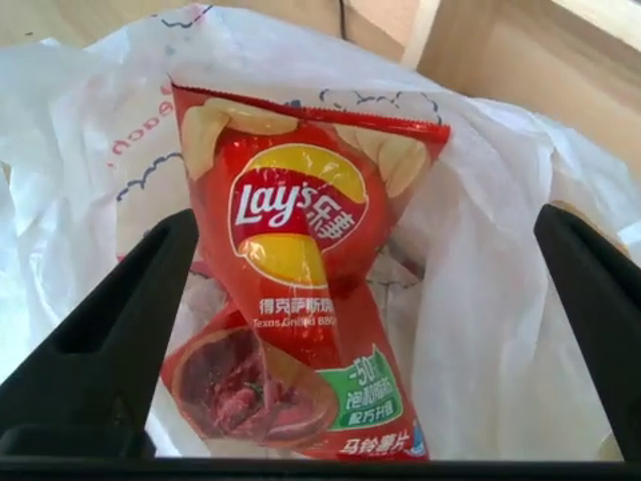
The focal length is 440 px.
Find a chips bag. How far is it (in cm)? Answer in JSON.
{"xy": [283, 380], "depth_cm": 17.2}
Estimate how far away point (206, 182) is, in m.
0.193
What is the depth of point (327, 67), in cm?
24.7
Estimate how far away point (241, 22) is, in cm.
23.7
